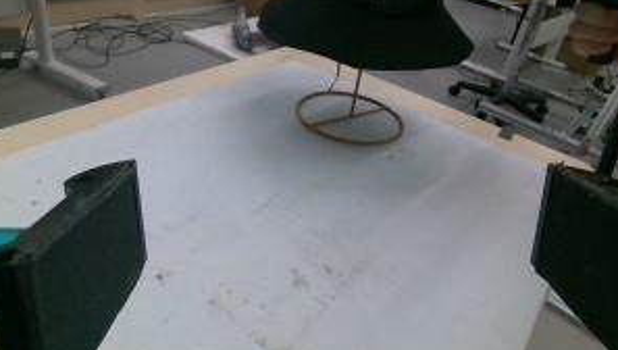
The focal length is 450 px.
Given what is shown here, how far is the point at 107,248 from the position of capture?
7.5cm

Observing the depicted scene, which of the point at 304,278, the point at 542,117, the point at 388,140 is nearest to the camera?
the point at 304,278

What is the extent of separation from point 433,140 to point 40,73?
2013 millimetres

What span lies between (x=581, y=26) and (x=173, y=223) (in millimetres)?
455

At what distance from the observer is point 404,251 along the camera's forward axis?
449 mm

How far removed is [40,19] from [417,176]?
1904 millimetres

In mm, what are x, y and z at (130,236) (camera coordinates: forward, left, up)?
(84, 33, -11)

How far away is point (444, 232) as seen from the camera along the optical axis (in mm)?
484

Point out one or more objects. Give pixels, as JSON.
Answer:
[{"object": "wire stand", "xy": [350, 117]}]

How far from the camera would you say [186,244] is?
408 millimetres

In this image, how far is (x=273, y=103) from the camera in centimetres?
67.5

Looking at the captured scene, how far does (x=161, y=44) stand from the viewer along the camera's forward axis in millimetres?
2549

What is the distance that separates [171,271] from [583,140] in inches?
96.30

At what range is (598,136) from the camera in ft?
7.525

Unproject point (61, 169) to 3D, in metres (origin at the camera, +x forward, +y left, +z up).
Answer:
(0.468, 0.263, 0.006)

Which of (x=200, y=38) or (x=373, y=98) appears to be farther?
(x=200, y=38)

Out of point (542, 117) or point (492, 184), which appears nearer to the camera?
point (492, 184)

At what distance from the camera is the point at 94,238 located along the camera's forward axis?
0.231 feet
